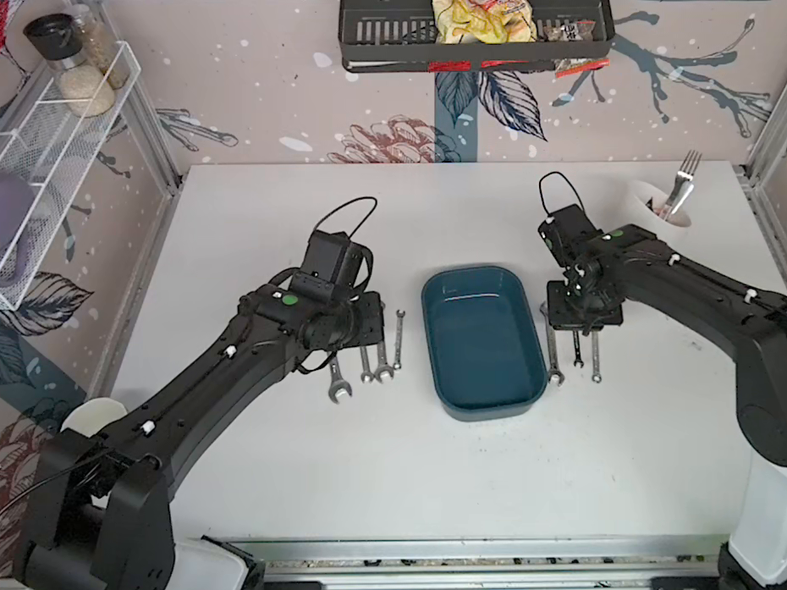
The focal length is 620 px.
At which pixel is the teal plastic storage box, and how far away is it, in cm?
(481, 328), 100.3 cm
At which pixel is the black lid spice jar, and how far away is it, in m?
(87, 92), 0.845 m
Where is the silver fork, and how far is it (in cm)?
(685, 176), 105.2 cm
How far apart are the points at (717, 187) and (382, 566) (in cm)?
91.5
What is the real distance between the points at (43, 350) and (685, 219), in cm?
101.2
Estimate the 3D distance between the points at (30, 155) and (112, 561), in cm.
59.8
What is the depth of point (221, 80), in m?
1.12
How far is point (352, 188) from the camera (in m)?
1.25
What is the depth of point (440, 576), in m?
0.79
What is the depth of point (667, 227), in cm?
95.1
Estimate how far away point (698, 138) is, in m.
1.24
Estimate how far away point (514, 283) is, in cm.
99.5
